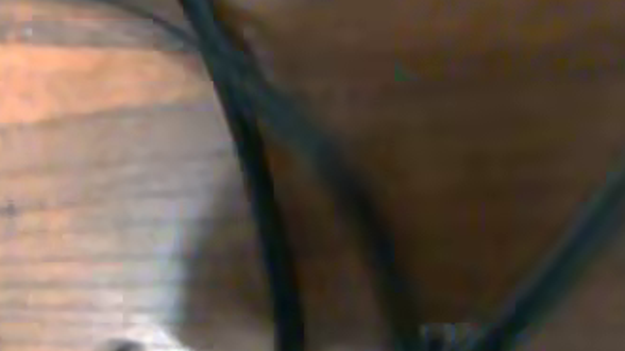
| distance camera to point (233, 27) (metres) | 0.097 |
| point-to-point distance point (172, 189)–point (191, 25) (metres) | 0.028 |
| estimated depth of point (574, 131) (metres) | 0.089 |
| depth to point (167, 85) (metres) | 0.101 |
| point (369, 255) z-depth (metres) | 0.098 |
| lens-to-point (329, 289) distance (metres) | 0.100 |
| lens-to-point (172, 189) distance (metres) | 0.104 |
